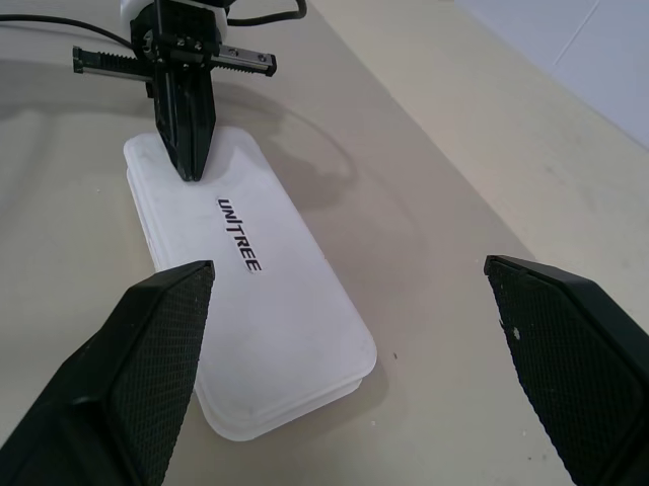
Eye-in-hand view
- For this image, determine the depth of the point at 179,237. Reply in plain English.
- Looking through the camera, the point at 179,237 is about 23.6 centimetres away.
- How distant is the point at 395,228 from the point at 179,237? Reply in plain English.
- Taking depth into account, the point at 179,237 and the point at 395,228 are 16.1 centimetres apart.
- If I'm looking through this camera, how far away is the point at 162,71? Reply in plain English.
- The camera sees the point at 162,71 at a depth of 24.8 centimetres.
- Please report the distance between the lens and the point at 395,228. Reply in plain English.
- Seen from the camera, the point at 395,228 lies at a depth of 31.2 centimetres.
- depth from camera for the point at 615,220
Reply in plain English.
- The camera is separated from the point at 615,220 by 41.0 centimetres.
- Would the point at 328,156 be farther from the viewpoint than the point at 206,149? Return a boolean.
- true
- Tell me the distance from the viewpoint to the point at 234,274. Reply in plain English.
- Judging by eye, the point at 234,274 is 23.0 centimetres from the camera.
